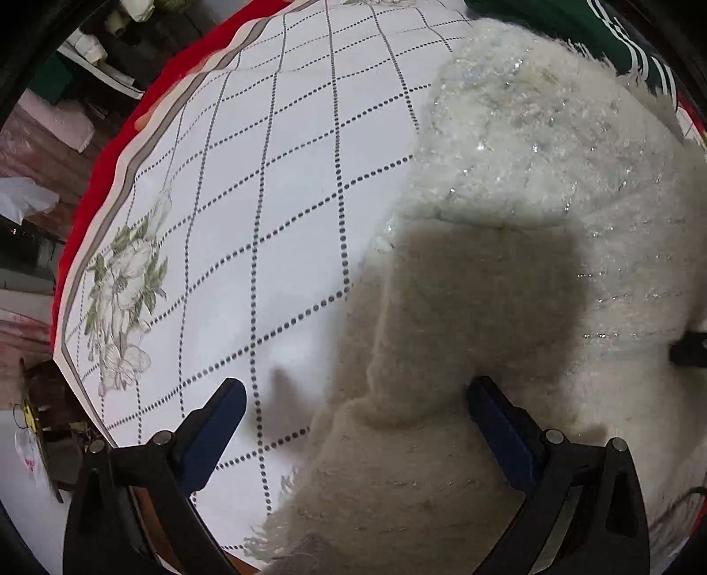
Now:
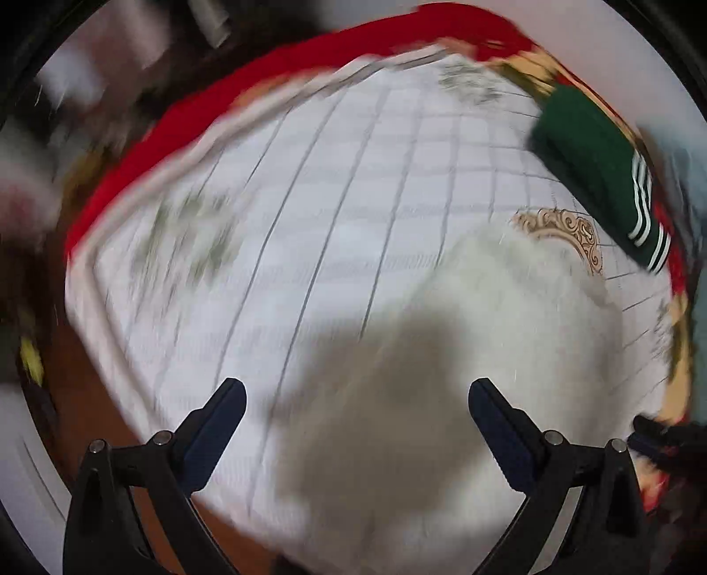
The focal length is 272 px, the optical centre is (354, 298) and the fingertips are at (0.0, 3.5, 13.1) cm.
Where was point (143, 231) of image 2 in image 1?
[88, 297]
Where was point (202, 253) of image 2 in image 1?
[138, 286]
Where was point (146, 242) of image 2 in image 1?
[92, 306]
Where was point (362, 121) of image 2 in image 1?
[265, 68]
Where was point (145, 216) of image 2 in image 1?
[86, 281]
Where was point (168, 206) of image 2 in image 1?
[103, 259]
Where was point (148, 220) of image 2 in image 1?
[89, 284]
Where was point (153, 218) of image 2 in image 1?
[94, 278]
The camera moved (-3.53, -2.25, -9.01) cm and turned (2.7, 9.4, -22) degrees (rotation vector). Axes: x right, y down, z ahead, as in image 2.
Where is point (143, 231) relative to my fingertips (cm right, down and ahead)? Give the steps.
Match in image 1: (88, 297)
Lens distortion: too large to triangulate
Depth by eye ~ 21.4 cm
Right of the camera ~ -22.1 cm
Down from the camera ~ -6.9 cm
From the fingertips = (right, down, depth) - fingertips = (-22.1, -6.9, 21.4) - (0.0, 3.5, 13.1) = (-22.1, -10.4, 8.3) cm
Is that point where the fingertips would close? no
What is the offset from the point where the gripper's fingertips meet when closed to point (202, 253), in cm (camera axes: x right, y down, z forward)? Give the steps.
Match in image 1: (138, 286)
Lens distortion: too large to triangulate
Depth by eye ~ 21.7 cm
Right of the camera ~ -13.9 cm
Down from the camera ~ -4.1 cm
From the fingertips = (right, down, depth) - fingertips = (-13.9, -4.1, 21.7) - (0.0, 3.5, 13.1) = (-13.9, -7.6, 8.6) cm
Is that point where the fingertips would close? no
